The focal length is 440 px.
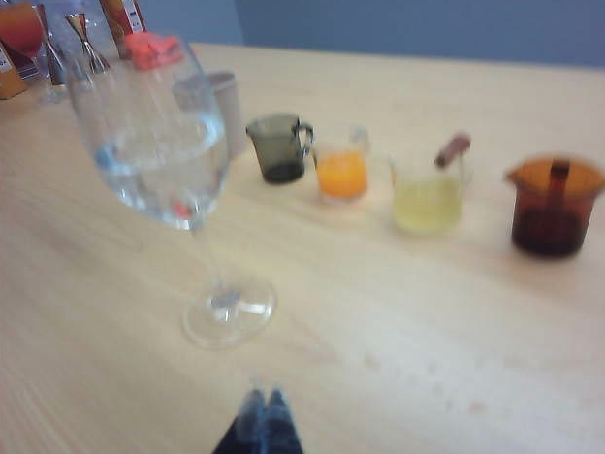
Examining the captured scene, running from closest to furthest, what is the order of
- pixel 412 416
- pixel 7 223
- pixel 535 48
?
pixel 412 416 < pixel 7 223 < pixel 535 48

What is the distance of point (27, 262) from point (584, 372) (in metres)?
0.484

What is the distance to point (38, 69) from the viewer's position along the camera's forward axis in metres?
1.062

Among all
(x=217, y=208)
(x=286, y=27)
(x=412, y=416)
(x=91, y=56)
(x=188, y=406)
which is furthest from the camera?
(x=286, y=27)

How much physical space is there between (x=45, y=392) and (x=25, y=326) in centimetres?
8.5

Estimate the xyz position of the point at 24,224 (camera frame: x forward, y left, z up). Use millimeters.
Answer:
(514, 319, 3)

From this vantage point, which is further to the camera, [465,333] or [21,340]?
[21,340]

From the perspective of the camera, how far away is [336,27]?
2.099m

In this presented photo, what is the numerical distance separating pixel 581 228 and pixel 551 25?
58.85 inches

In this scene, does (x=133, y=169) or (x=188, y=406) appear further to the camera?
(x=188, y=406)

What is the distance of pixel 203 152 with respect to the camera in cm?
24.0

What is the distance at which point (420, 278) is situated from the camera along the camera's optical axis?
13.28 inches

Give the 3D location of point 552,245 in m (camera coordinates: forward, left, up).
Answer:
(0.320, -0.182, -0.014)

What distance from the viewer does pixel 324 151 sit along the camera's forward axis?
1.438ft

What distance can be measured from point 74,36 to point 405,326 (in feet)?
3.511

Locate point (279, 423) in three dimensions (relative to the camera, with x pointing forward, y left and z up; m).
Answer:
(0.085, 0.004, -0.038)

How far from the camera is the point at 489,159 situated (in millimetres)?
458

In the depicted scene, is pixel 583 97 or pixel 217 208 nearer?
pixel 217 208

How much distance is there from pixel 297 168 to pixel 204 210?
234 millimetres

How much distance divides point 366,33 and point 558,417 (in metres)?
2.031

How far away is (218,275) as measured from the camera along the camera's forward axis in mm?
382

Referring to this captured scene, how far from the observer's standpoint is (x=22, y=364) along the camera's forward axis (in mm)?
338

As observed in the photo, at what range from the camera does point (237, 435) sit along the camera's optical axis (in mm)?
83
